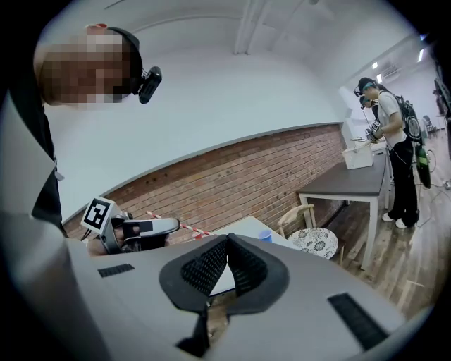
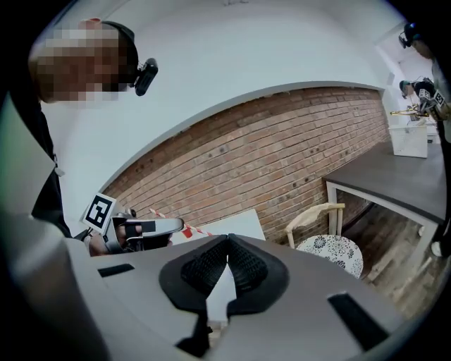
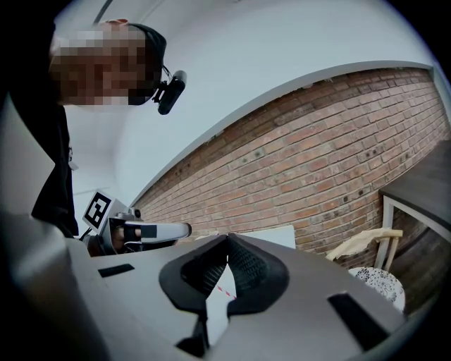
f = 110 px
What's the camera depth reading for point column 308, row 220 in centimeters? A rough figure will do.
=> 52
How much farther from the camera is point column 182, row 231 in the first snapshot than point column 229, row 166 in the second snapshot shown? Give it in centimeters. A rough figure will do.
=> 17
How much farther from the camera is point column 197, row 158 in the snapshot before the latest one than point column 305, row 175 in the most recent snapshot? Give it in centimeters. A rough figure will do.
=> 22
